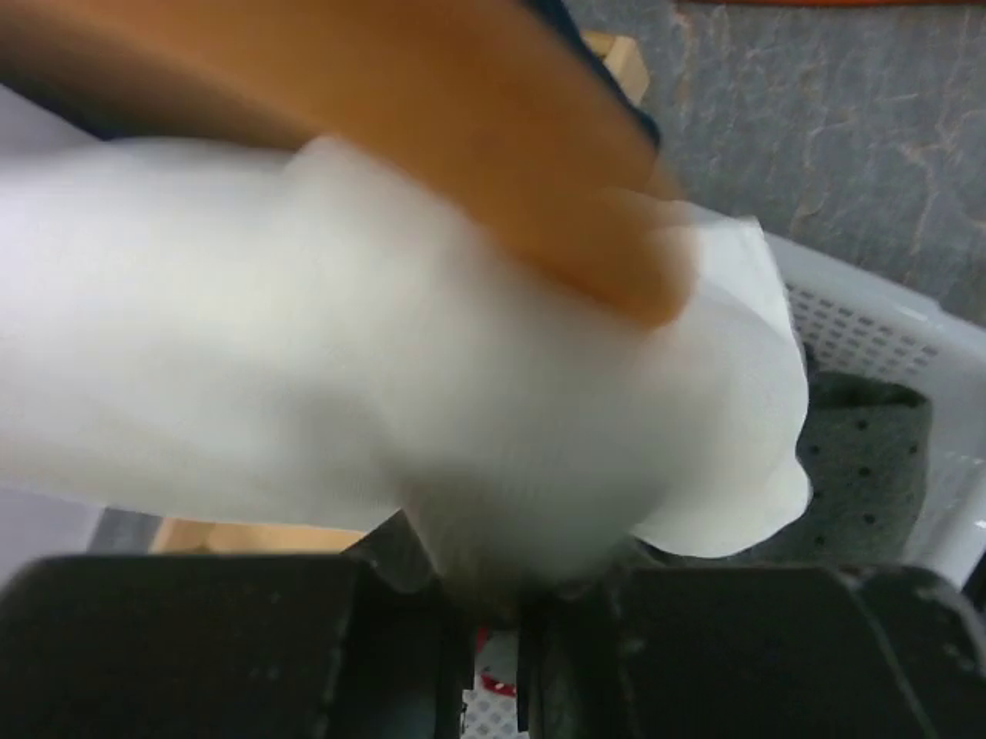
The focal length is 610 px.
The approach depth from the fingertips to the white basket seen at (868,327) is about 0.132 metres.
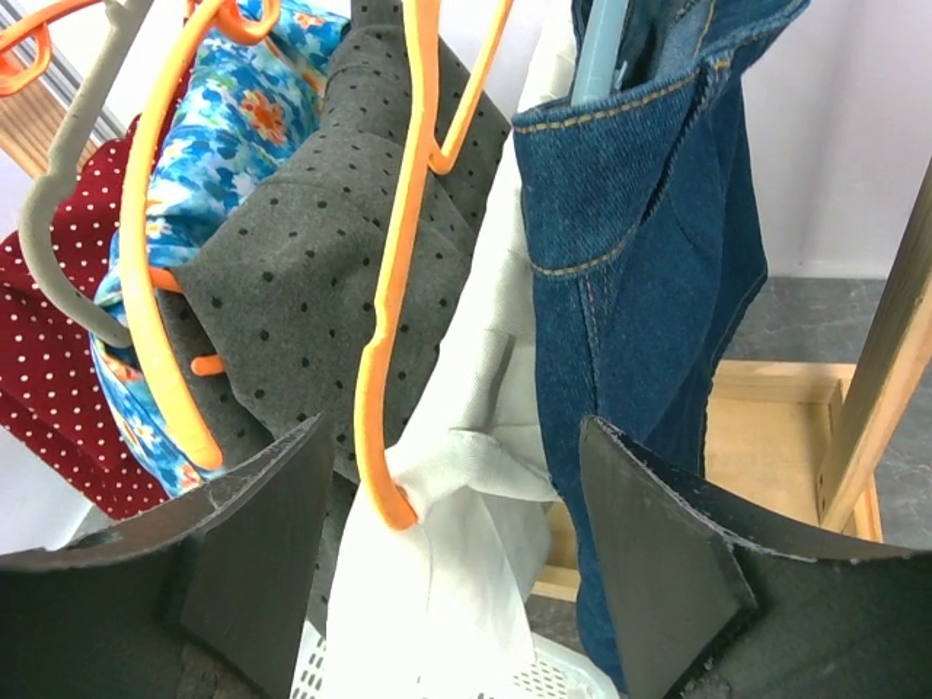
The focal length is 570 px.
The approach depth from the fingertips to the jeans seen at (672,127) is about 0.058 metres.
